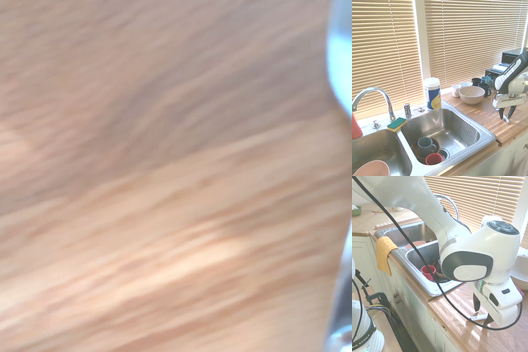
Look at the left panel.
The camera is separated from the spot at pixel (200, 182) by 0.151 m.
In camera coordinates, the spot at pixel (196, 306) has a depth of 0.148 m.
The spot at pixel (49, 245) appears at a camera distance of 0.149 m.
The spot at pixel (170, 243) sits 0.149 m from the camera.
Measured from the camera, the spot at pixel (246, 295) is 0.149 m away.
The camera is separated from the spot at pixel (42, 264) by 0.148 m.
